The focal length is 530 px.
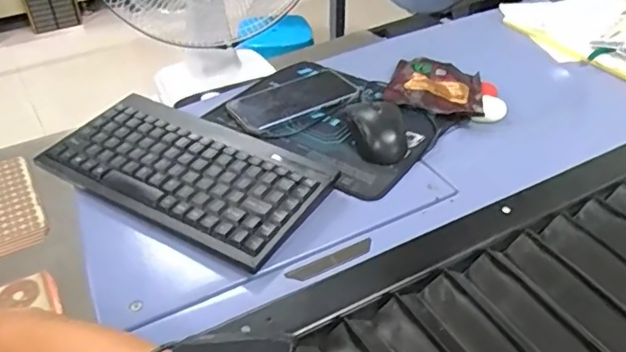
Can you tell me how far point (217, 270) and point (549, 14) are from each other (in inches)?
27.60

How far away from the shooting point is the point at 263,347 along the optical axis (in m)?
0.313

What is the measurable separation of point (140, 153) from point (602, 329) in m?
0.465

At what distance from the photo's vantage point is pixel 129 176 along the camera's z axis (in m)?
0.541

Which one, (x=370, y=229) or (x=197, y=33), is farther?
(x=197, y=33)

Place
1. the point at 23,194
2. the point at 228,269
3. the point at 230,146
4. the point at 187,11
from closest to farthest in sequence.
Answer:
the point at 228,269 < the point at 230,146 < the point at 23,194 < the point at 187,11

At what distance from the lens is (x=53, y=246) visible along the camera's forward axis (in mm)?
832

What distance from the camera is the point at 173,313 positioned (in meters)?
0.432

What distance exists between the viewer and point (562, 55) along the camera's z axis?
761mm

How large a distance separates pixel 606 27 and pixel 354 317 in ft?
2.087

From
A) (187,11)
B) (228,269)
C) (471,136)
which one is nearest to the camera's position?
(228,269)

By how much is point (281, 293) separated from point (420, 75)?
395mm

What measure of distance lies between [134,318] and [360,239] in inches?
8.15

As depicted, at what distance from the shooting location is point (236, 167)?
53.9cm

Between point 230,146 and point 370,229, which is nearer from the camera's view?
point 370,229

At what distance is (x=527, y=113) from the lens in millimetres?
675

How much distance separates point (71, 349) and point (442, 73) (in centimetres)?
57.7

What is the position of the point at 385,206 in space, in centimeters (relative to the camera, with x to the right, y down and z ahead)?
(7.3, 3.0, 53.5)

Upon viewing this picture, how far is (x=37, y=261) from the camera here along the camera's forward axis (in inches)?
32.42

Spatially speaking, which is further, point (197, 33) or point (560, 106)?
point (197, 33)

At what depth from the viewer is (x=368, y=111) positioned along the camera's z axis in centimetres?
61.8

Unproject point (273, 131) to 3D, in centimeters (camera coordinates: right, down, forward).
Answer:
(-4.7, -5.3, 62.6)

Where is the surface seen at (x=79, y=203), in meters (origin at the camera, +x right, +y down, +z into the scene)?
(-0.232, 0.027, 0.530)
